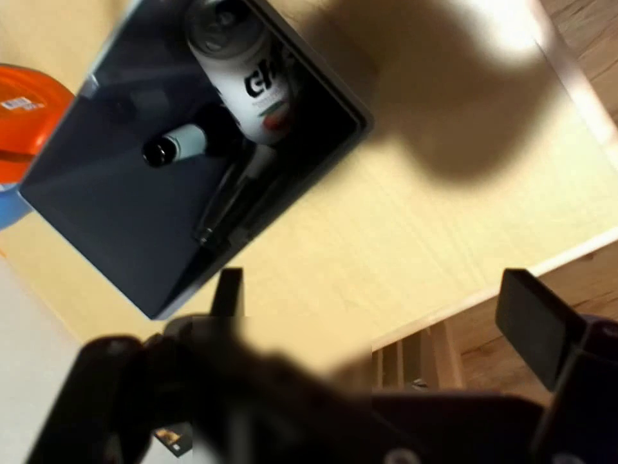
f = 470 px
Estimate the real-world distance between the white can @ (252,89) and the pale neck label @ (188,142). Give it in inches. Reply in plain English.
Best guess: 5.8 in.

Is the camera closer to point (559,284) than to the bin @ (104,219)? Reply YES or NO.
NO

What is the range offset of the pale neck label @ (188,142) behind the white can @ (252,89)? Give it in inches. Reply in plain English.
Estimated 4.9 in.

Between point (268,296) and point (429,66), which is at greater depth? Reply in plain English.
Point (268,296), by depth.

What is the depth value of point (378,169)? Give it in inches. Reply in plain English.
I'd say 24.9 in.

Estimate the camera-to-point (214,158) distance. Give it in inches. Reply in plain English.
The camera is 19.7 in from point (214,158).

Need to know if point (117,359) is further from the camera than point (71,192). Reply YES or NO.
NO

